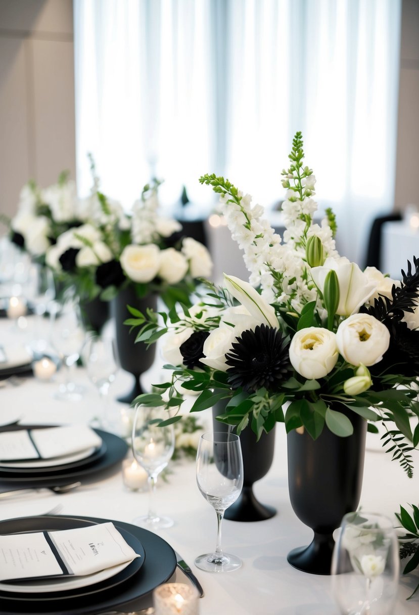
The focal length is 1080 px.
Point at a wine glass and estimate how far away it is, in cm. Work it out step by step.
Pixel: (219, 489)
Edges: (218, 572), (220, 432)
Size in pixels = √((220 − 218)² + (572 − 432)²) = 140 px
Actual size ≈ 20.4 cm
Depth = focal length × actual size / size in pixels = 1080 × 20.4 / 140 = 157.4 cm
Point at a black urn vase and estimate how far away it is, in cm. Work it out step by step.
Pixel: (324, 487)
Edges: (309, 571), (338, 404)
Size in pixels = √((338 − 309)² + (571 − 404)²) = 169 px
Actual size ≈ 24.6 cm
Depth = focal length × actual size / size in pixels = 1080 × 24.6 / 169 = 157.2 cm
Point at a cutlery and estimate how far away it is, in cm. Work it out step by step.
Pixel: (188, 573)
Edges: (174, 552), (202, 595)
Size in pixels = √((202 − 174)² + (595 − 552)²) = 51 px
Actual size ≈ 7.5 cm
Depth = focal length × actual size / size in pixels = 1080 × 7.5 / 51 = 158.8 cm
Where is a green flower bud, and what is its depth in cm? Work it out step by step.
Pixel: (331, 296)
Edges: (330, 330), (332, 269)
Size in pixels = √((332 − 330)² + (330 − 269)²) = 61 px
Actual size ≈ 8.5 cm
Depth = focal length × actual size / size in pixels = 1080 × 8.5 / 61 = 150.5 cm
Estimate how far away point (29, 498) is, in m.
1.847
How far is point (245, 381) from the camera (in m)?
1.519
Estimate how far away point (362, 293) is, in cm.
152.7
